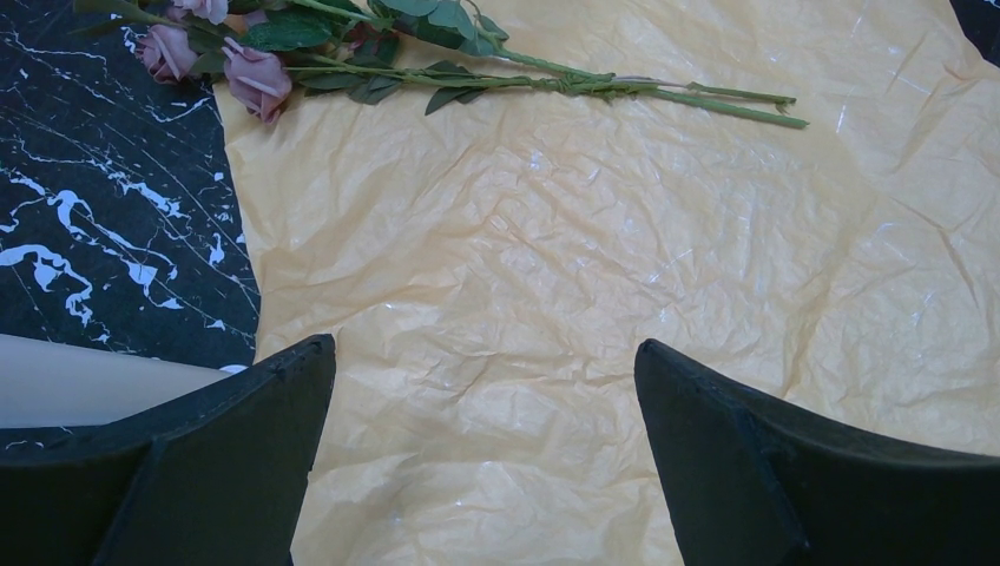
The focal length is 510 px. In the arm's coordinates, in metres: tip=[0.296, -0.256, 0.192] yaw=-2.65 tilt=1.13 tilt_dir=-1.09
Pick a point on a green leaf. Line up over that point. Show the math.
Green leaf: at (293, 30)
Going straight down, the gripper lands at: (476, 386)
Error right in the picture ≈ -0.124 m
Error up in the picture ≈ 0.228 m
Picture right, in the arm's axes = (cos(yaw), sin(yaw)) = (cos(-2.65), sin(-2.65)) = (-0.882, -0.472)
Picture up, in the arm's axes = (-sin(yaw), cos(yaw)) = (0.472, -0.882)
Move = error right * picture right + error up * picture up = -0.124 * (-0.882, -0.472) + 0.228 * (0.472, -0.882) = (0.217, -0.143) m
New position = tip + move = (0.296, -0.256) + (0.217, -0.143) = (0.513, -0.399) m
Distance to move = sqrt(0.217^2 + (-0.143)^2) = 0.260 m
Lined up before moving (within 0.02 m)? 0.260 >= 0.02, so no
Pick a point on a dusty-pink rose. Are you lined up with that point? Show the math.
Dusty-pink rose: at (255, 70)
Going straight down, the gripper lands at: (476, 386)
Error right in the picture ≈ -0.140 m
Error up in the picture ≈ 0.188 m
Picture right, in the arm's axes = (cos(yaw), sin(yaw)) = (cos(-2.65), sin(-2.65)) = (-0.882, -0.472)
Picture up, in the arm's axes = (-sin(yaw), cos(yaw)) = (0.472, -0.882)
Move = error right * picture right + error up * picture up = -0.140 * (-0.882, -0.472) + 0.188 * (0.472, -0.882) = (0.212, -0.100) m
New position = tip + move = (0.296, -0.256) + (0.212, -0.100) = (0.508, -0.356) m
Distance to move = sqrt(0.212^2 + (-0.100)^2) = 0.234 m
Lined up (within 0.02 m)? 0.234 >= 0.02, so no
